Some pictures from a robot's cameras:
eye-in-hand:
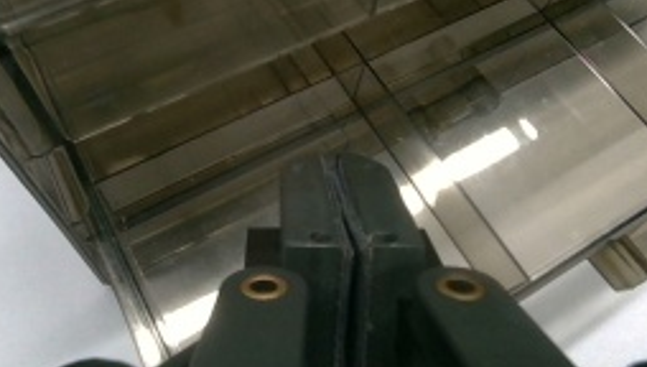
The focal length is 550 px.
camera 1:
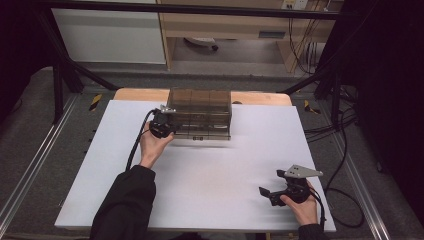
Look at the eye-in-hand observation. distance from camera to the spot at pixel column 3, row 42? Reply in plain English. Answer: 76 mm from the camera.
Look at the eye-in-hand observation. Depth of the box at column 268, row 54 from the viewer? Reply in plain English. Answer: Approximately 114 mm.
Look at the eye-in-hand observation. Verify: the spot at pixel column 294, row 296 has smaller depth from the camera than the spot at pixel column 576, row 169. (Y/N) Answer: Y
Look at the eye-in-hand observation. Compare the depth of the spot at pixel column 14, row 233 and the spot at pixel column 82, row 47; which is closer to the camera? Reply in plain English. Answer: The nearer one is the spot at pixel column 82, row 47.
